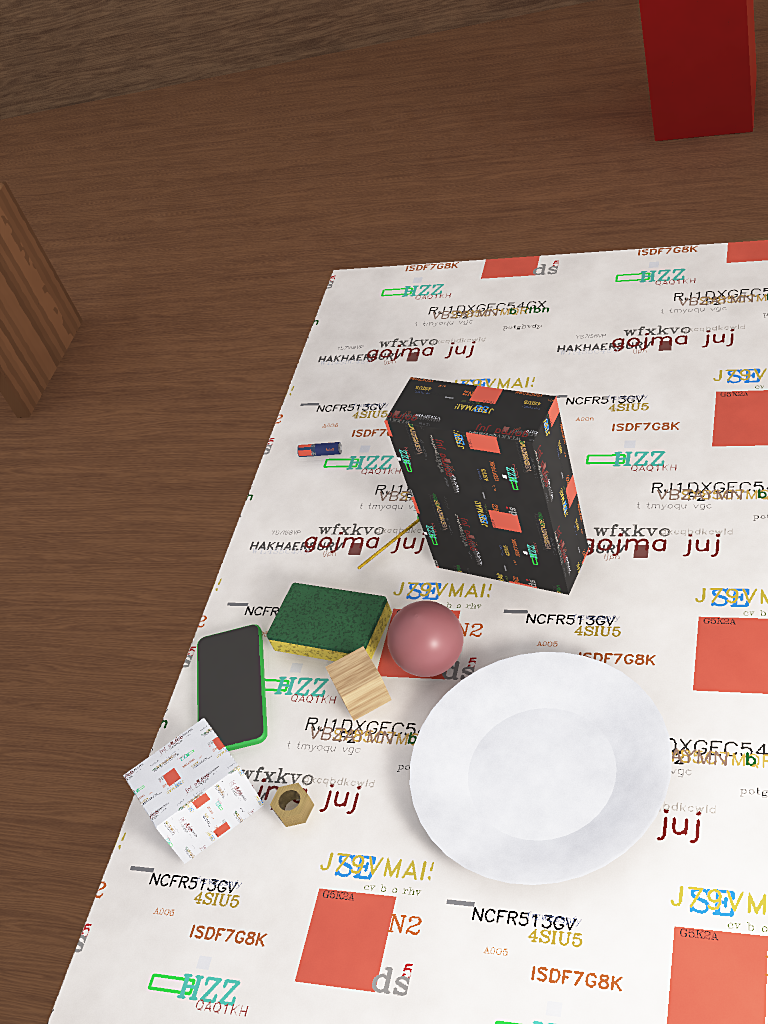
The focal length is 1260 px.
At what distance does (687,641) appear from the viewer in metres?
1.16

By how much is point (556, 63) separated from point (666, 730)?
2501 mm

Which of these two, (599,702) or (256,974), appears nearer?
(256,974)

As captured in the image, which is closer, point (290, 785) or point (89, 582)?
point (290, 785)

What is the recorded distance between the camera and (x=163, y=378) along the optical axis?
2.74 metres

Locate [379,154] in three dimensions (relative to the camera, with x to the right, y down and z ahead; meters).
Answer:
(-0.011, -0.884, 3.118)

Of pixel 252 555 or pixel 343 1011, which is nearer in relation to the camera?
pixel 343 1011

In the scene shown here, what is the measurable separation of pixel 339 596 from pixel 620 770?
1.107ft

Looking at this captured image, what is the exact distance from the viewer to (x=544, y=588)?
123.6 centimetres

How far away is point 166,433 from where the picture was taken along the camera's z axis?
261.0 centimetres

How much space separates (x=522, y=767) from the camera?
110.9cm

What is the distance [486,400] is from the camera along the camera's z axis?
3.687 feet

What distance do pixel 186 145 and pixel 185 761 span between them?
102.28 inches

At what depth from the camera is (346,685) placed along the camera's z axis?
1.17 meters

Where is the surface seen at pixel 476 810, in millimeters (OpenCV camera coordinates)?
(80, 259, 1092)

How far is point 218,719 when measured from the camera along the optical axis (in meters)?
1.23

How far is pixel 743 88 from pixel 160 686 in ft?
5.77
